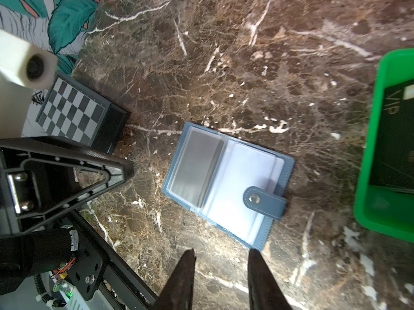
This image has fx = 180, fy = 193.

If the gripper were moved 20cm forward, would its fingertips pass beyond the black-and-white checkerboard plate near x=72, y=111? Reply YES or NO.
NO
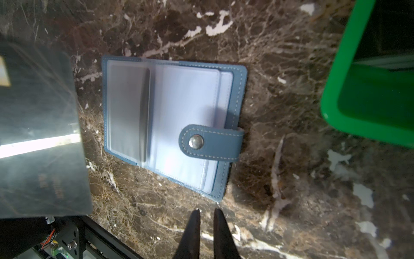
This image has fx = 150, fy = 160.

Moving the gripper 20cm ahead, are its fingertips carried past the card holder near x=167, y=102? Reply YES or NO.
YES
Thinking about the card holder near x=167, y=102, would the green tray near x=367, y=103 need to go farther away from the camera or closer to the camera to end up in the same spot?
farther
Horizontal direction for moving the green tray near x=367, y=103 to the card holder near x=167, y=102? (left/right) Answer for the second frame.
left
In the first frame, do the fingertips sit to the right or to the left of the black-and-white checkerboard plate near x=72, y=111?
right
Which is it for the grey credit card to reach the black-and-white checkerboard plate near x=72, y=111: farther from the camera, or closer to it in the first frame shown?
farther
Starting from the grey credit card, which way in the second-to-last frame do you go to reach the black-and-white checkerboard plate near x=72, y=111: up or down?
up
